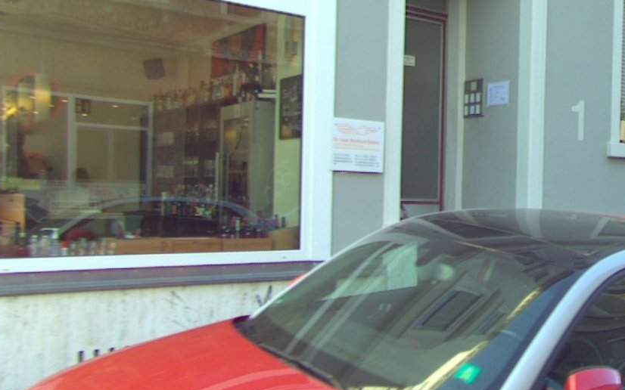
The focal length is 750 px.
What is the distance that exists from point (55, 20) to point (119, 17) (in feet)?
2.79

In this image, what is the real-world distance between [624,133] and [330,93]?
11.8 feet

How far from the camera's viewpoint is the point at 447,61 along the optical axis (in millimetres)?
7903

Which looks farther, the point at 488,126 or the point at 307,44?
the point at 488,126

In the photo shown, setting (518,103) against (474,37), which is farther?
(474,37)

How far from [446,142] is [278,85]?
7.55ft

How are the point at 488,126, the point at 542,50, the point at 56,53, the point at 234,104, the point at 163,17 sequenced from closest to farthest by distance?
the point at 542,50 → the point at 488,126 → the point at 163,17 → the point at 56,53 → the point at 234,104

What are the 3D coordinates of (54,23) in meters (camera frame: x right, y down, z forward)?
(-2.97, -1.96, 9.66)

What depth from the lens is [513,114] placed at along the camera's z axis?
7.22m

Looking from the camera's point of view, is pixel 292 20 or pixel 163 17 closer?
pixel 292 20

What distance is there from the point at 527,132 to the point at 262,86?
2520 mm

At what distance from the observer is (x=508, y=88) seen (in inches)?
287

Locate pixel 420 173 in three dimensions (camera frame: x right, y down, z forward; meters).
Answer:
(1.15, -0.22, 7.89)

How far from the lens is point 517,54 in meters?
7.16

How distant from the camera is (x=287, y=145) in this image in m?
6.37

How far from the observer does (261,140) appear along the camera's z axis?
6559 millimetres

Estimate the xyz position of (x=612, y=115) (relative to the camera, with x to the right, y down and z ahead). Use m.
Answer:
(3.14, -0.82, 7.47)

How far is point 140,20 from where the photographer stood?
30.0 feet

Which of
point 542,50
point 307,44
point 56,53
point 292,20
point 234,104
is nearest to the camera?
point 307,44

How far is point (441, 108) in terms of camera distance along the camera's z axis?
7970 millimetres

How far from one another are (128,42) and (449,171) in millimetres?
4833

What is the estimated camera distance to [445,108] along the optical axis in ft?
26.1

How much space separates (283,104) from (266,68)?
0.58 m
